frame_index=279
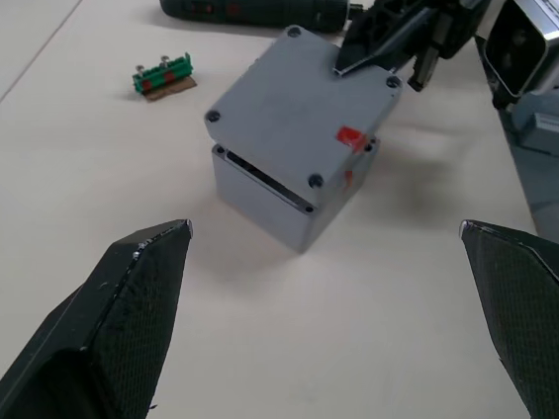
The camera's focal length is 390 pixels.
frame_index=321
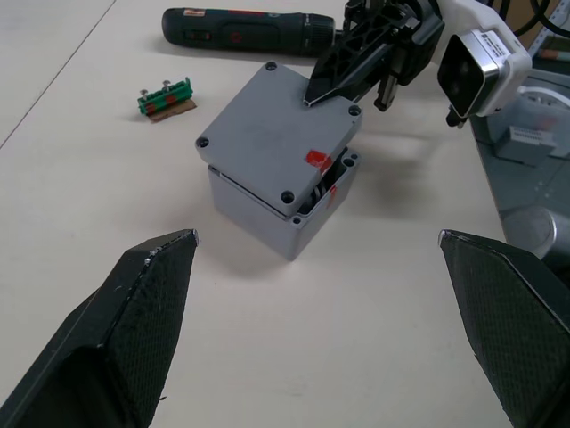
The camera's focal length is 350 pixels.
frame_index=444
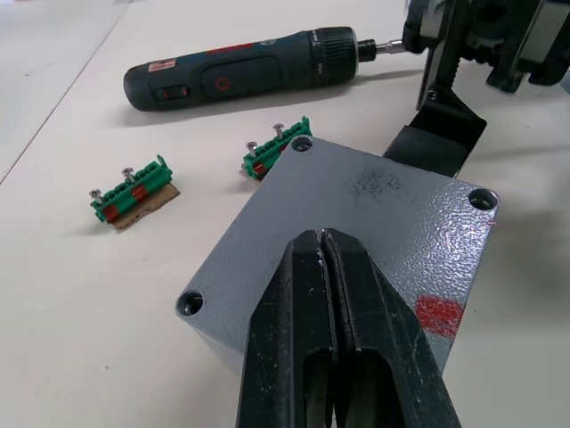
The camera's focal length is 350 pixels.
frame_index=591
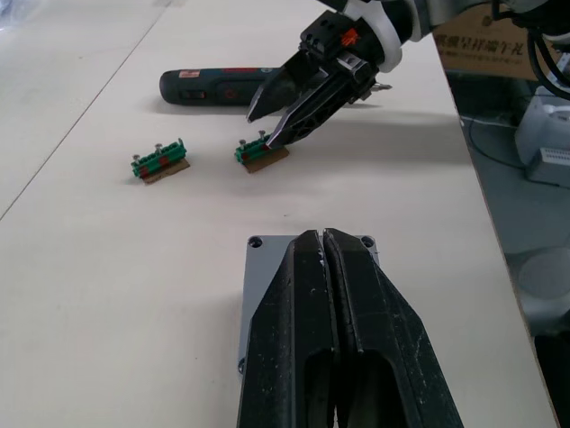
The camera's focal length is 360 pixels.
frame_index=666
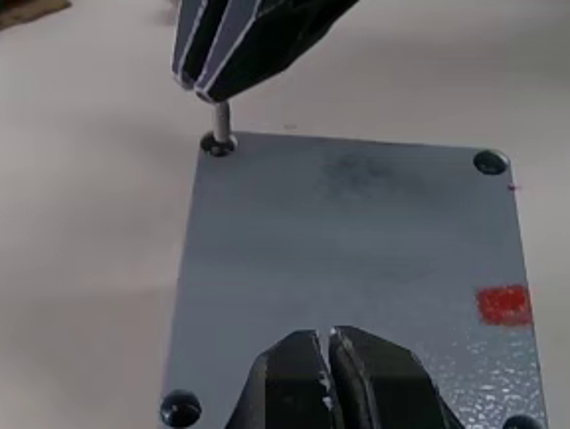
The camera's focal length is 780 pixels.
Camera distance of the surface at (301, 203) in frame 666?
0.168 m

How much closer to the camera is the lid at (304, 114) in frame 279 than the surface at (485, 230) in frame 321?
0.064 m

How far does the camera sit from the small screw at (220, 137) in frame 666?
0.177 m

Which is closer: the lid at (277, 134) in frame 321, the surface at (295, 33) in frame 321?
the lid at (277, 134) in frame 321

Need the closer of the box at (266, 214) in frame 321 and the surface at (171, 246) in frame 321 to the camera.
the surface at (171, 246) in frame 321

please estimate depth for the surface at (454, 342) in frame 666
0.150 m

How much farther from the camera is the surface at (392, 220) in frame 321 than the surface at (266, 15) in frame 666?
0.111 m

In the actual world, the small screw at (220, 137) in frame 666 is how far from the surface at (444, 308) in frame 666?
0.062 m

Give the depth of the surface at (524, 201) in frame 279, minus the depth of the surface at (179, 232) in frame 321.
0.155 m

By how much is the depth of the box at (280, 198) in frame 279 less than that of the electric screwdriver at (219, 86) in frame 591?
0.155 m

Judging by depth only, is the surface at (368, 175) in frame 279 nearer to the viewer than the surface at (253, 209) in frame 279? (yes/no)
no

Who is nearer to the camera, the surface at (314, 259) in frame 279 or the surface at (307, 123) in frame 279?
the surface at (307, 123) in frame 279

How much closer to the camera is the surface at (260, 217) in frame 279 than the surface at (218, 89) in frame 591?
0.127 m

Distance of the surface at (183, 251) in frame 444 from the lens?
0.188 m

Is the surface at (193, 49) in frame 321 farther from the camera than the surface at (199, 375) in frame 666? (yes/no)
yes

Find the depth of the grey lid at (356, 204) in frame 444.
0.117 m

